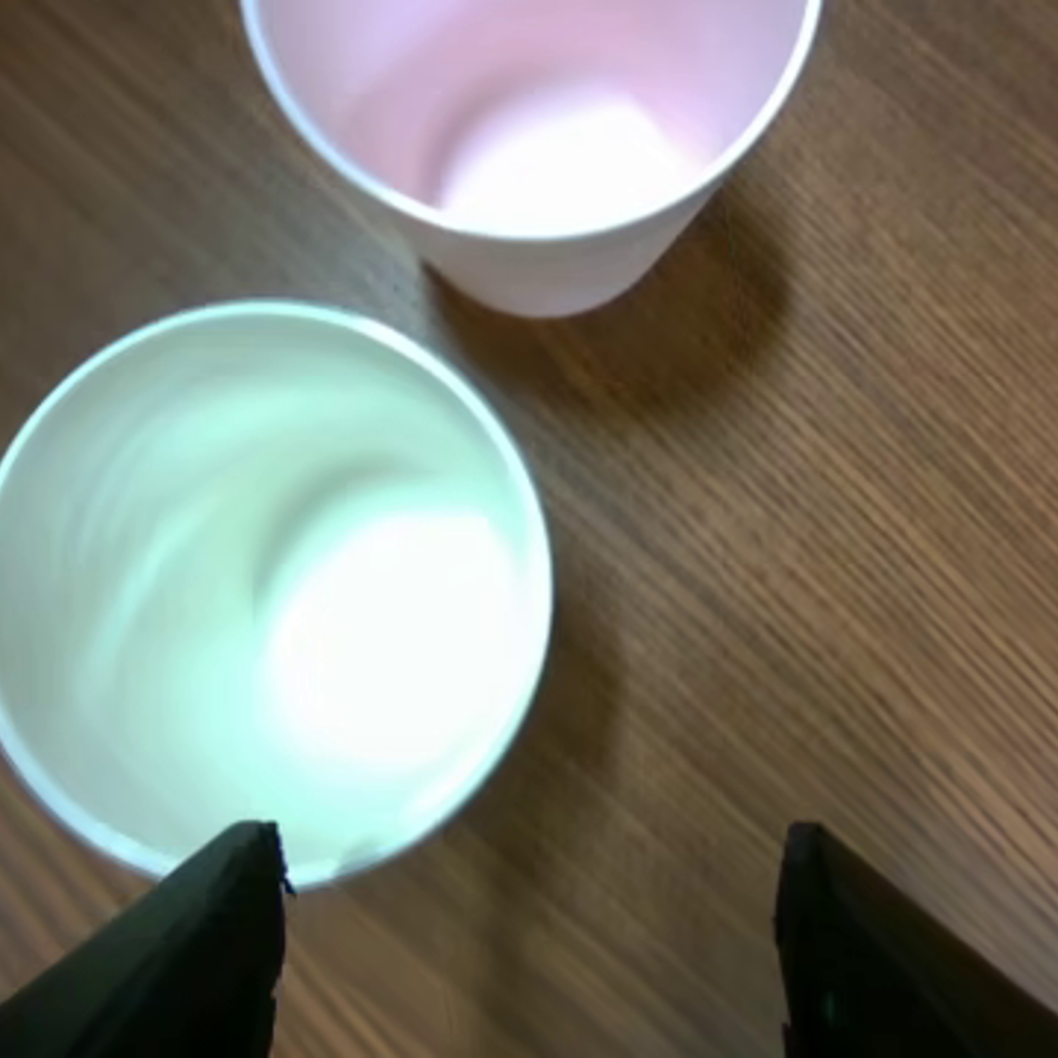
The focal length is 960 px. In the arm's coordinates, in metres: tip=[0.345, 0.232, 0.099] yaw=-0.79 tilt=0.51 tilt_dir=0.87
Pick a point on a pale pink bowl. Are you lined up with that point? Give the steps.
Pale pink bowl: at (539, 121)
Spot straight below the gripper: (557, 714)
Gap right in the picture ≈ -0.006 m
Gap up in the picture ≈ 0.128 m
Picture right, in the arm's axes = (cos(yaw), sin(yaw)) = (cos(-0.79), sin(-0.79)) = (0.704, -0.710)
Picture up, in the arm's axes = (-sin(yaw), cos(yaw)) = (0.710, 0.704)
Move = gap right * picture right + gap up * picture up = -0.006 * (0.704, -0.710) + 0.128 * (0.710, 0.704) = (0.087, 0.094) m
Target = tip + move = (0.345, 0.232) + (0.087, 0.094) = (0.432, 0.326) m
Length of the move = sqrt(0.087^2 + 0.094^2) = 0.128 m
Lined up (within 0.02 m)? 0.128 >= 0.02, so no
